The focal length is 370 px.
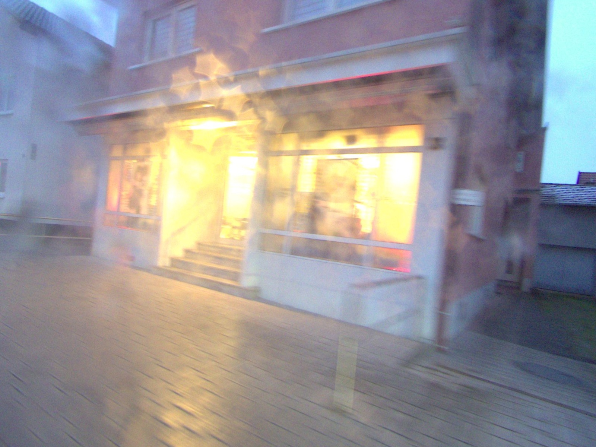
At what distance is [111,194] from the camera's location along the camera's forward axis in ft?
31.3

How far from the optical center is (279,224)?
6.61 meters

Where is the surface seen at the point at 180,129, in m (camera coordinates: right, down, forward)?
(-2.38, -1.84, 7.44)

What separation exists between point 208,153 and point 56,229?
311 inches

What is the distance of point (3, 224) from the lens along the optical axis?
12.2 meters

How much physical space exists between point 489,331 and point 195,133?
7.33 m

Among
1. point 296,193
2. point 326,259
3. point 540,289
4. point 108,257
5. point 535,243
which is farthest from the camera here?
point 540,289

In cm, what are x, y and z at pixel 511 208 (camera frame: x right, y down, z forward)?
(965, -65, 1695)

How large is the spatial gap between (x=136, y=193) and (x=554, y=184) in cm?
2028

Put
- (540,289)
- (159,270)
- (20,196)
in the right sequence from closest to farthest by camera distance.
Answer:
(159,270), (20,196), (540,289)

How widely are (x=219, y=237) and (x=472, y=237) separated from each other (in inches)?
214

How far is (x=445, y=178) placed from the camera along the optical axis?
5011 mm

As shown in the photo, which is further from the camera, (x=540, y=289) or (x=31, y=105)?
(x=540, y=289)

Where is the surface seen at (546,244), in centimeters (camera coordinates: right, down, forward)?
(1154, 93, 1742)

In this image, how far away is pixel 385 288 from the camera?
5285 mm

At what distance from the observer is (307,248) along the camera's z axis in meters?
6.14

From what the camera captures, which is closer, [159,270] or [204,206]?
[159,270]

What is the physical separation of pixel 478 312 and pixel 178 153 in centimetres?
791

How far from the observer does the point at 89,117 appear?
801cm

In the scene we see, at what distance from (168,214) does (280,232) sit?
287cm

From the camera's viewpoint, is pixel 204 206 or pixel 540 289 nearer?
pixel 204 206

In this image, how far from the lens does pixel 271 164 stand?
260 inches

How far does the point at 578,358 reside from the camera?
22.1 feet
